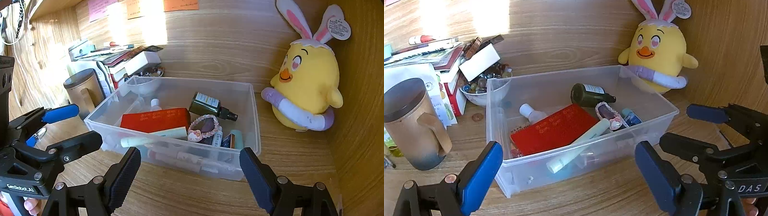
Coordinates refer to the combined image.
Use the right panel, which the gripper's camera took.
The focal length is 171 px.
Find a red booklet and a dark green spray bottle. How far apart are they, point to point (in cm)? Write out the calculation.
Red booklet: pixel (555, 128), depth ≈ 23.5 cm
Dark green spray bottle: pixel (591, 93), depth ≈ 29.1 cm
Offset in the image plane ≈ 7.6 cm
Depth offset = 29.1 − 23.5 = 5.6 cm
Straight-line distance = √(offset in the image plane² + depth offset²) = √(7.6² + 5.6²) = 9.4 cm
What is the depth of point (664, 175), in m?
0.069
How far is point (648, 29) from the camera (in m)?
0.335
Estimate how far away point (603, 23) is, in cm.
38.2
